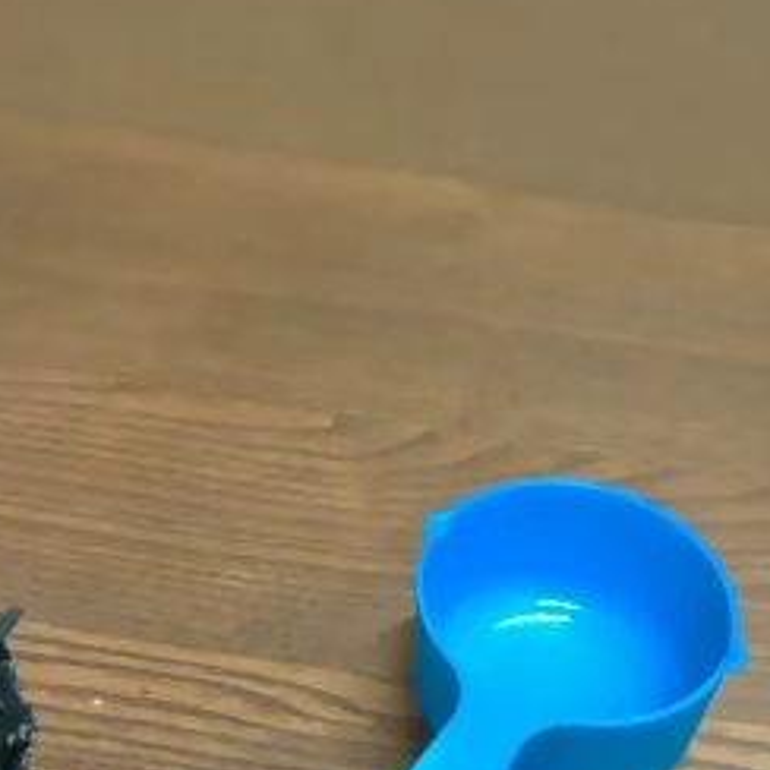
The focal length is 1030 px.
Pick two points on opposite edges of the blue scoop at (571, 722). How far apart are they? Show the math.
Physical span ≈ 6.8 cm
Endpoints: (418, 673), (679, 757)
Span in the image = sqrt((679 - 418)^2 + (757 - 673)^2) = 274 px
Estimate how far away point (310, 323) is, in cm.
45.7
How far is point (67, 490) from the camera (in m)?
0.35
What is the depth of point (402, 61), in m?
0.58
